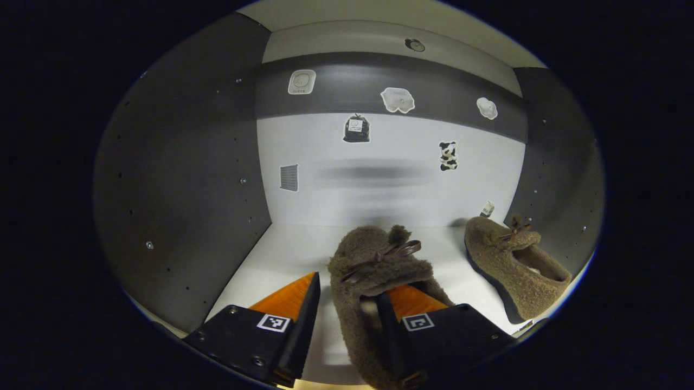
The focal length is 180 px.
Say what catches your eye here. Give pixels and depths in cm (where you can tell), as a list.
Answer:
- bare white shelf (282,248): 23.3 cm
- fuzzy brown shoe (368,270)

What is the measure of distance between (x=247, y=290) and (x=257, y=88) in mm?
301

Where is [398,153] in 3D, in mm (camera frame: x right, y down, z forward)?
(70, -68, 220)

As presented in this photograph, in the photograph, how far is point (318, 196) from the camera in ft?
0.855

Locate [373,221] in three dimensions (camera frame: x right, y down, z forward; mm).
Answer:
(43, 44, 277)

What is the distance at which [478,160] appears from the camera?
213 millimetres

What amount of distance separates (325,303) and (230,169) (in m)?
0.200

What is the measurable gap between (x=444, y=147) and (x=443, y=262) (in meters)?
0.184

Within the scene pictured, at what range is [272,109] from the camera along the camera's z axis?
0.633 feet

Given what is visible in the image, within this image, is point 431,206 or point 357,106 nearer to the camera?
point 357,106

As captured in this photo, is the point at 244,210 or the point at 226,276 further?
the point at 244,210

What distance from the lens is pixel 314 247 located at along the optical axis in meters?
0.242

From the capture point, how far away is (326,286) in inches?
6.78

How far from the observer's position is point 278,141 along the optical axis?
8.56 inches

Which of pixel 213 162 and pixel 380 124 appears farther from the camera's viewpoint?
pixel 380 124

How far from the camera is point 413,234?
0.878 ft

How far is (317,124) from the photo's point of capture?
205 mm
